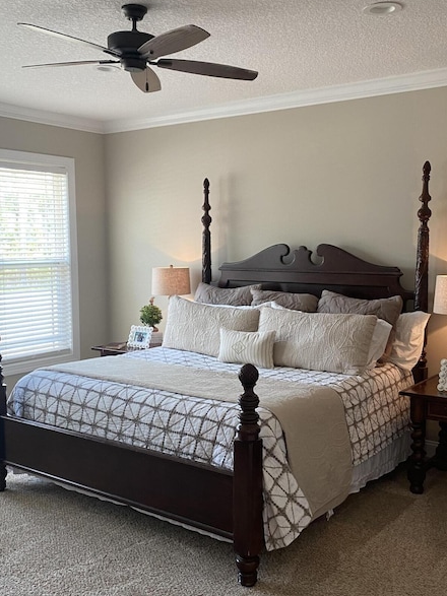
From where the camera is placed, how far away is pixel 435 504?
12.2ft

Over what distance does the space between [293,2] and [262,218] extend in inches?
89.9

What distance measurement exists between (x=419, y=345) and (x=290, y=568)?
1.87 meters

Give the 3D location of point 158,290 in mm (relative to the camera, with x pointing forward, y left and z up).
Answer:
(5417, 541, 57)

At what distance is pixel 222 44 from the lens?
12.2 ft

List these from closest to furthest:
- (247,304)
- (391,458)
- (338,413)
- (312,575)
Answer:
(312,575)
(338,413)
(391,458)
(247,304)

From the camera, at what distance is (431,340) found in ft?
14.6

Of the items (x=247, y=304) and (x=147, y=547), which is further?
(x=247, y=304)

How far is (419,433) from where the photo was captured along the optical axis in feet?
12.7

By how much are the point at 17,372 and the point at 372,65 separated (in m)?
3.70

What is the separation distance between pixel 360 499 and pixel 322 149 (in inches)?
100.0

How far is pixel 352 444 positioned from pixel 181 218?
2892 millimetres

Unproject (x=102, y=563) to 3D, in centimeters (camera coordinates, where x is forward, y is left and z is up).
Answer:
(303, 58, -126)

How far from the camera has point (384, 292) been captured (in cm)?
454

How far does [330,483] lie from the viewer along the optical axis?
10.8 ft

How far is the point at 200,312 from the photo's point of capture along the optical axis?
4676 mm

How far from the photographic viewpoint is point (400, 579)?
2877 millimetres

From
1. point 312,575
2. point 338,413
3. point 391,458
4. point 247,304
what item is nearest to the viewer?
point 312,575

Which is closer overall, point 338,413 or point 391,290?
point 338,413

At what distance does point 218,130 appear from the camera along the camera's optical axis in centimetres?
544

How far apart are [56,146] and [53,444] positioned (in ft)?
10.1

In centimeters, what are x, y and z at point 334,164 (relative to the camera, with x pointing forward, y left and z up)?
(484, -82, 98)

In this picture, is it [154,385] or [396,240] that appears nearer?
[154,385]
